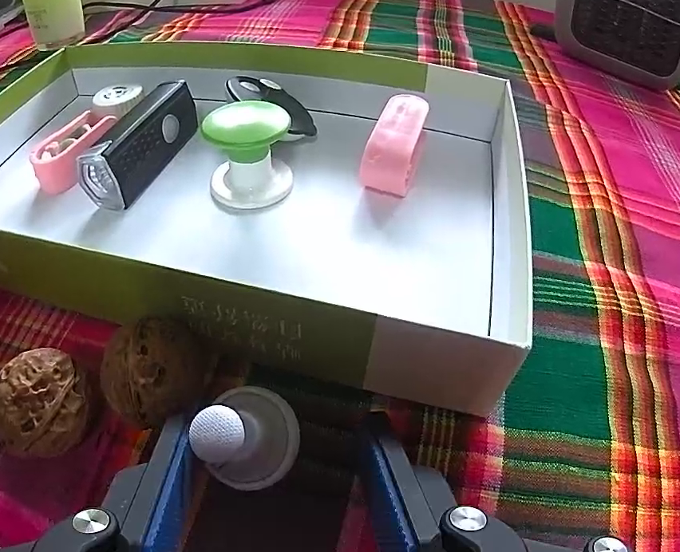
Which of these is closer to the viewer: the surface at (65, 459) or the surface at (596, 7)?

The surface at (65, 459) is closer.

How far is the surface at (602, 251) located from the surface at (321, 372), in centimetres?

Around 13.2 centimetres.

Tell me how far into the scene the surface at (498, 96) sits, measured from the camera. I need it in centimetres.

20.6 centimetres, roughly.

Tell me which of the surface at (136, 46) and the surface at (61, 278) sits nearer to the lens.

Going with the surface at (61, 278).

